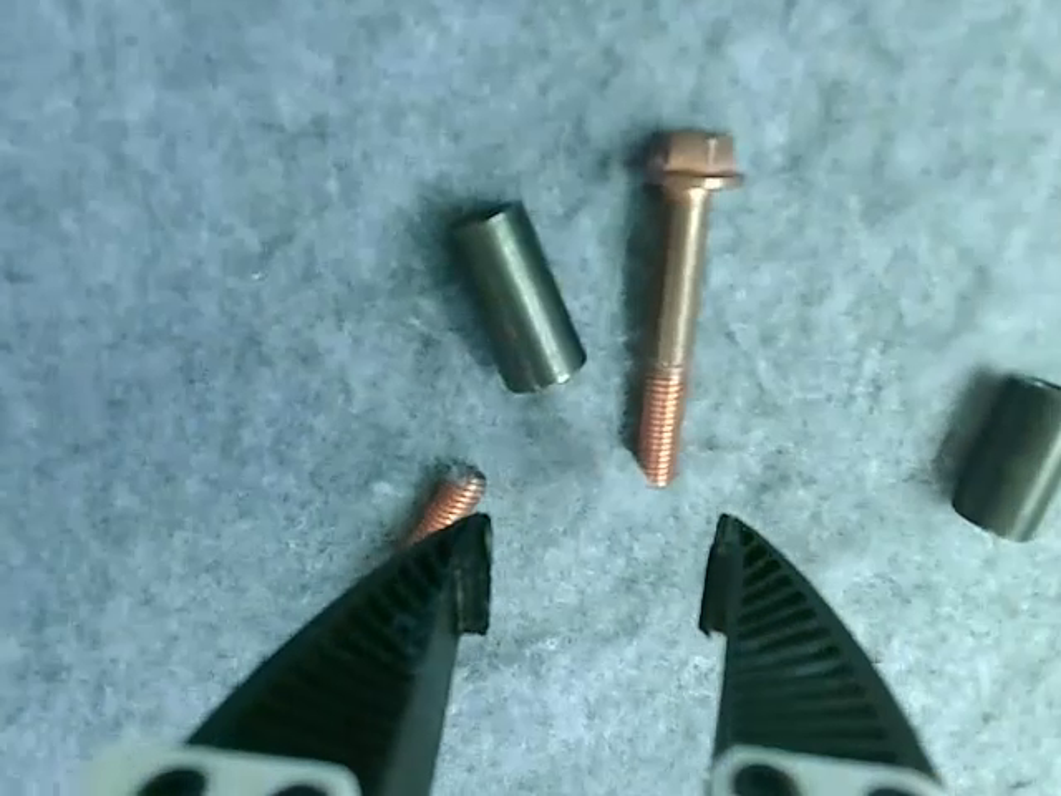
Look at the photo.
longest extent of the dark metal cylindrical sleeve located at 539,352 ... 34 millimetres
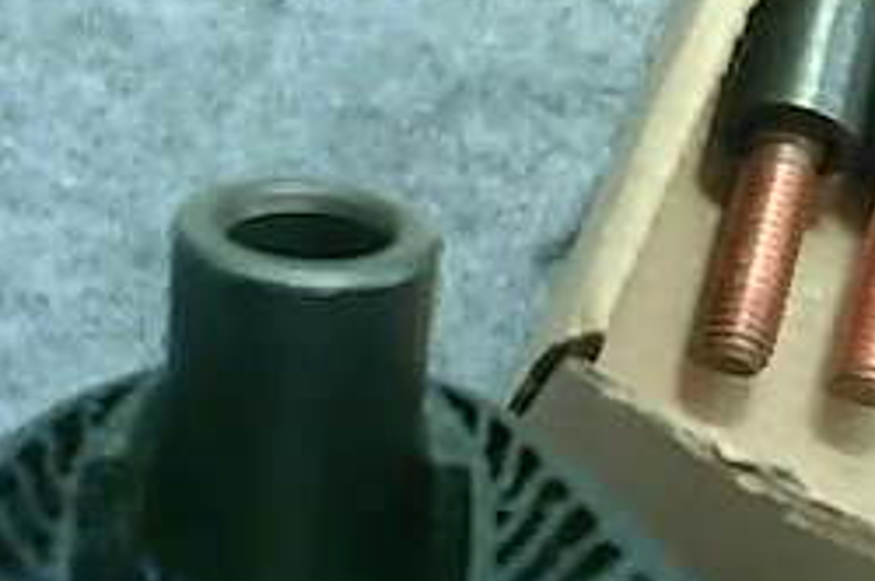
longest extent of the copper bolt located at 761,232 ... 31 millimetres
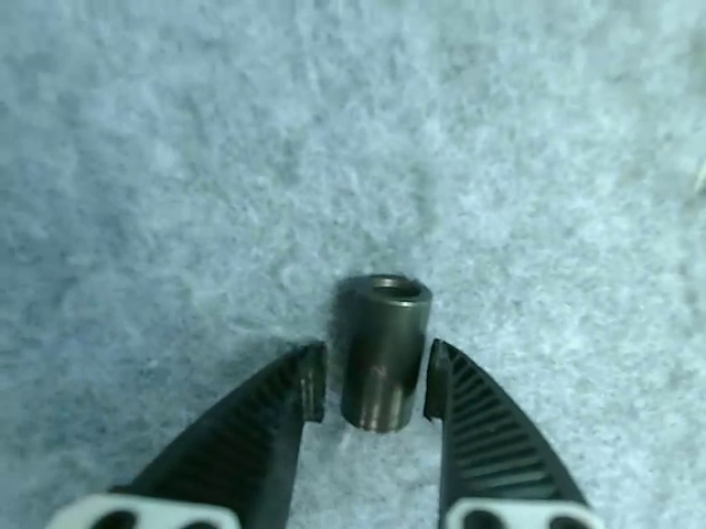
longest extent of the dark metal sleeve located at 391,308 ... 37 millimetres
